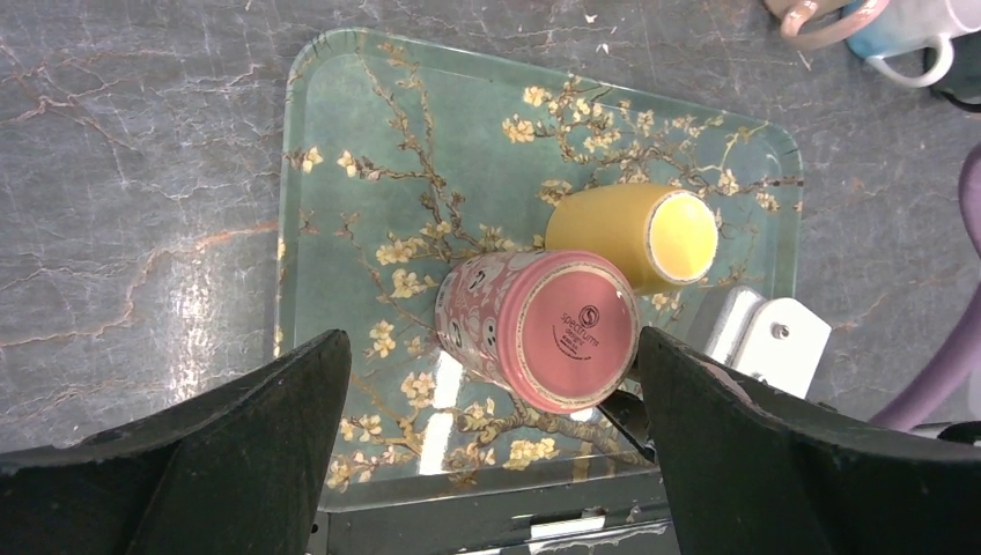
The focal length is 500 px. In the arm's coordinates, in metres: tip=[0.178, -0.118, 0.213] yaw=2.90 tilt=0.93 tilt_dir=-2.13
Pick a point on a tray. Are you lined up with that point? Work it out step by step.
Tray: at (347, 150)
Where the gripper would land if lowered vertically: (377, 301)
Offset right in the image ≈ -0.019 m
Offset up in the image ≈ 0.098 m
Image right, in the arm's axes = (cos(yaw), sin(yaw)) = (cos(2.90), sin(2.90)) = (-0.971, 0.239)
Image up, in the arm's axes = (-sin(yaw), cos(yaw)) = (-0.239, -0.971)
Move = offset right × image right + offset up × image up = -0.019 × (-0.971, 0.239) + 0.098 × (-0.239, -0.971) = (-0.005, -0.100) m
New position = tip + move = (0.178, -0.118) + (-0.005, -0.100) = (0.173, -0.218) m
Length of the move = √((-0.005)² + (-0.100)²) = 0.100 m
Lined up (within 0.02 m)? 0.100 ≥ 0.02, so no
